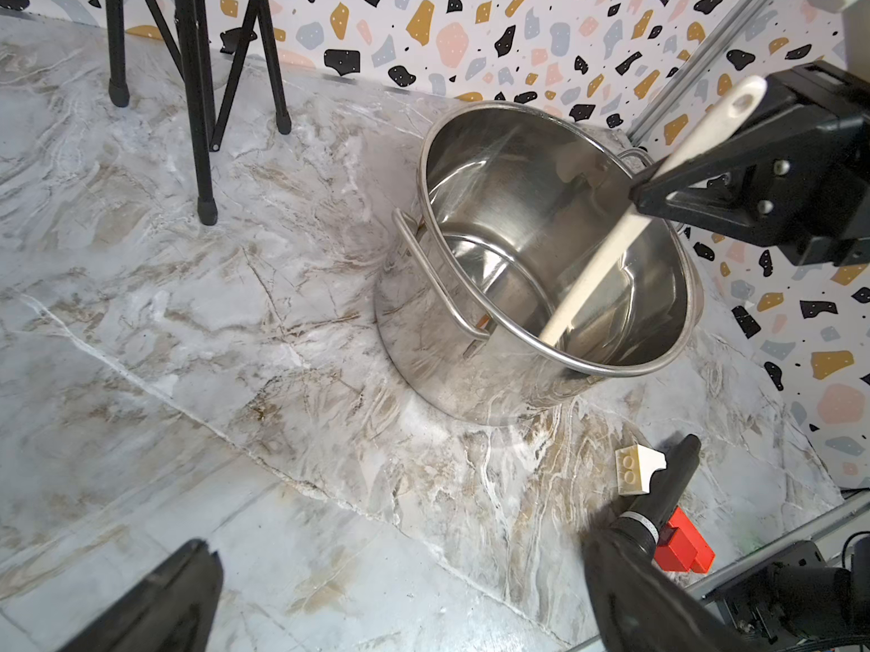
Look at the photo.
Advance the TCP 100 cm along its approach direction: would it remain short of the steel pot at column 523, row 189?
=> No.
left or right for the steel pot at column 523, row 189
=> right
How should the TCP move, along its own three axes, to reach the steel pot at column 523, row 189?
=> 13.9 cm to the right, 3.9 cm up, 40.1 cm forward.
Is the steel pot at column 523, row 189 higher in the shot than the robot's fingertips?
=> Yes.
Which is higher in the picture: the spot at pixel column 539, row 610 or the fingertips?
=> The fingertips.
